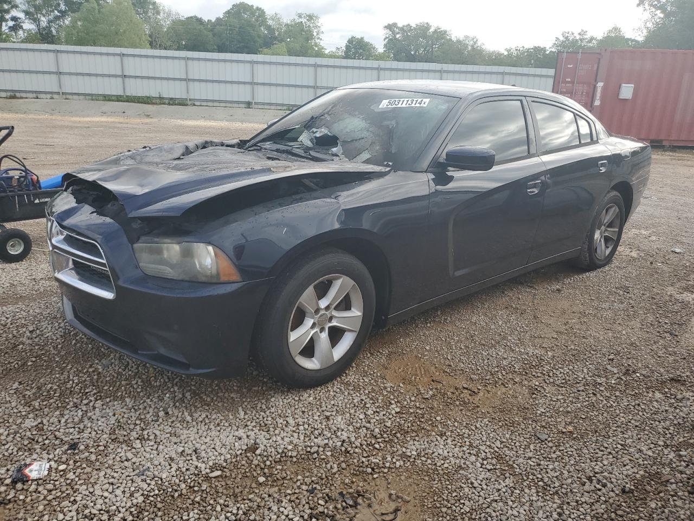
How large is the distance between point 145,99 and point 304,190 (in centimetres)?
2673

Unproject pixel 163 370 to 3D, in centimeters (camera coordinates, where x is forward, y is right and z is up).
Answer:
(296, -104, -62)

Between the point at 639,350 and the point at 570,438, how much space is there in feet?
4.28

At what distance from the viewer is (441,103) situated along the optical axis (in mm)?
3506

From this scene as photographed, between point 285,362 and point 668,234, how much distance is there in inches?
232

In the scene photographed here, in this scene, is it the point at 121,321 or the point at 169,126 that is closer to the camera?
the point at 121,321

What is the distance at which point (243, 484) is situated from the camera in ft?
7.11

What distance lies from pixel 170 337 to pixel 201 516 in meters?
0.77

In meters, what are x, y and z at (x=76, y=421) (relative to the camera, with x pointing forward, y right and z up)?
(2.48, -1.28, -0.76)

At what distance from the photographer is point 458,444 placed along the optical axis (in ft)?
8.13

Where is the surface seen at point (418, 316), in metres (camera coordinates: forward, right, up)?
(3.86, 0.52, -0.41)

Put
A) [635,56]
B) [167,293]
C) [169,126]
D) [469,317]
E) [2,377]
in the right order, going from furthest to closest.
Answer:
[169,126], [635,56], [469,317], [2,377], [167,293]

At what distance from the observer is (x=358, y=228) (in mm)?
2742

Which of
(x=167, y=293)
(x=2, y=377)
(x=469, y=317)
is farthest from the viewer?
(x=469, y=317)

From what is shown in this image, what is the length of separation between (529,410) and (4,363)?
2.90 metres

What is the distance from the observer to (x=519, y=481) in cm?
225

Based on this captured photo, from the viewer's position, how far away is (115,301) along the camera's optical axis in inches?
95.8

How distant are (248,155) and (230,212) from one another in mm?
1139

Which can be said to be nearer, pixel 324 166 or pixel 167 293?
pixel 167 293

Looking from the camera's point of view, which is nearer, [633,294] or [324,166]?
[324,166]

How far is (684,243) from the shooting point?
6.12 m

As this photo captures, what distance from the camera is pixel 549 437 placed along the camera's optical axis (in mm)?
2561

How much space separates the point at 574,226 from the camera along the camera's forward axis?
4.35 meters
